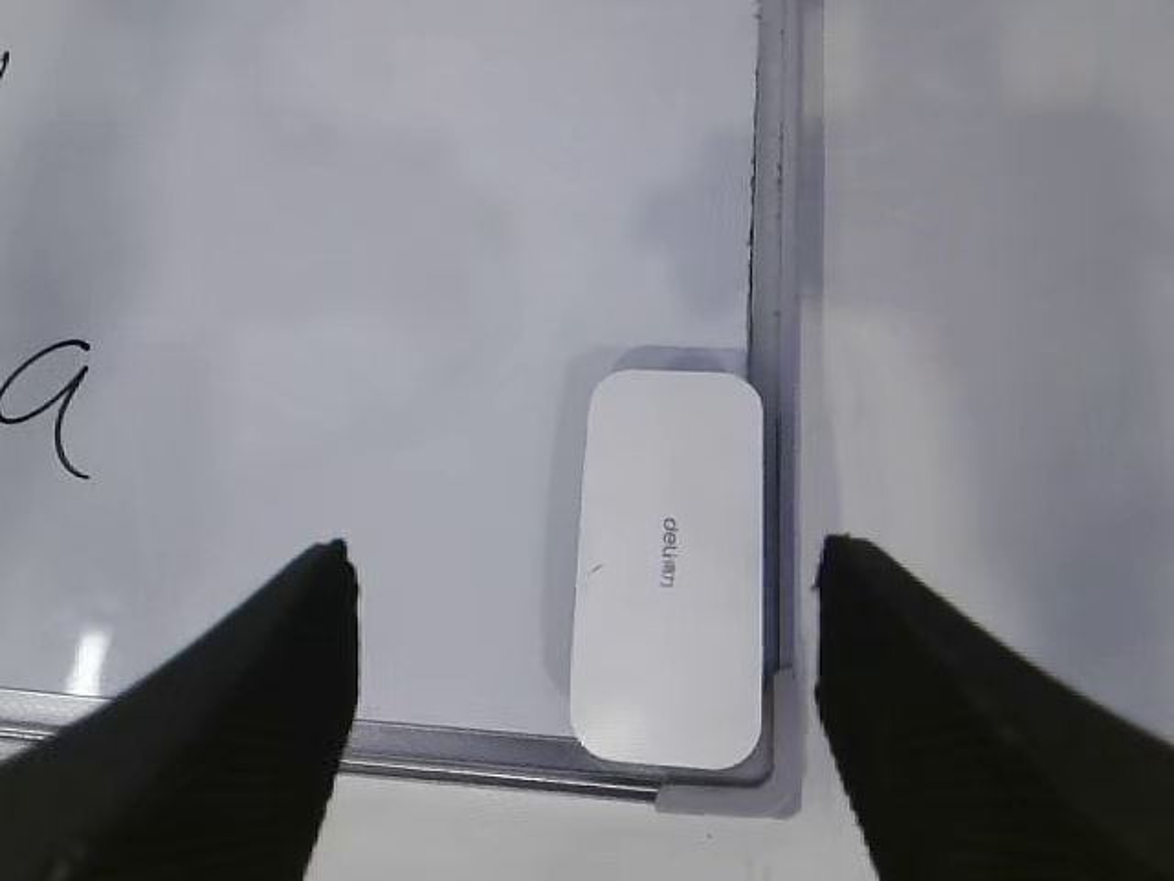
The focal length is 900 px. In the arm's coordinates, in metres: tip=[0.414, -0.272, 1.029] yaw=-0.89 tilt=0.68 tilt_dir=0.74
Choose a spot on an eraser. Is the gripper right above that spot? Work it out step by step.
Eraser: at (666, 568)
Going straight down, the gripper lands at: (599, 621)
Error right in the picture ≈ 0.023 m
Error up in the picture ≈ 0.017 m
Picture right, in the arm's axes = (cos(yaw), sin(yaw)) = (cos(-0.89), sin(-0.89)) = (0.629, -0.777)
Picture up, in the arm's axes = (-sin(yaw), cos(yaw)) = (0.777, 0.629)
Move = error right × picture right + error up × picture up = 0.023 × (0.629, -0.777) + 0.017 × (0.777, 0.629) = (0.028, -0.007) m
Goal = tip + move = (0.414, -0.272) + (0.028, -0.007) = (0.442, -0.279) m
Distance to move = √(0.028² + (-0.007)²) = 0.029 m
Lined up (within 0.02 m)? 0.029 ≥ 0.02, so no
